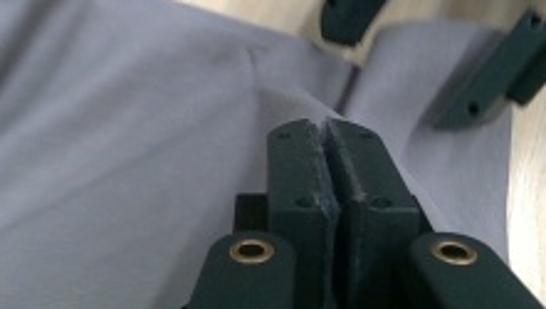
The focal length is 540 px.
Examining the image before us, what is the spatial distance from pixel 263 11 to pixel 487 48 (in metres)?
0.091

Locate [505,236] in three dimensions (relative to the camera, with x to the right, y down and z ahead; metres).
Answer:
(0.075, 0.026, 0.174)

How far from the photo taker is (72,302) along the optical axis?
0.145 metres

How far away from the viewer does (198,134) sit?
0.182m

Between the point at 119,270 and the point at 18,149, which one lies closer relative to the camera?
the point at 119,270

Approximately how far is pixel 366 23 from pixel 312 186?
10.4cm

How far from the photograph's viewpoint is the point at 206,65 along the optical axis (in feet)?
0.648

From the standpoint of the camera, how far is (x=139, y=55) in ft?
0.647

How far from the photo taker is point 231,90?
192 millimetres

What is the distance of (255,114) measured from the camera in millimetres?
186

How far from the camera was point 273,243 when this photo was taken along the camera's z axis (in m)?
0.075

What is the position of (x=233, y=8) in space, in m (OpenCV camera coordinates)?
(-0.016, -0.059, 0.213)

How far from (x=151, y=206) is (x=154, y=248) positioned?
0.045ft

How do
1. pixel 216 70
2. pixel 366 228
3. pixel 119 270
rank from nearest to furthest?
pixel 366 228
pixel 119 270
pixel 216 70

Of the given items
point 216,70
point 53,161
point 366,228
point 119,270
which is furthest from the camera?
point 216,70

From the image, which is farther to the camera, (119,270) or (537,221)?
(537,221)

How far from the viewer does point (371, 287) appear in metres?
0.081

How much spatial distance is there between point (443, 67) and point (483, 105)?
26mm

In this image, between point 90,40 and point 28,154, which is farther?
point 90,40

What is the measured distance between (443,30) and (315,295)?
0.112 metres

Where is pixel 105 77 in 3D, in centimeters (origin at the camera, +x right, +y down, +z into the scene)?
(-6.0, -2.8, 19.2)

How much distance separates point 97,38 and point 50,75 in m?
0.023

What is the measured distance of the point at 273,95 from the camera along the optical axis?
0.189m
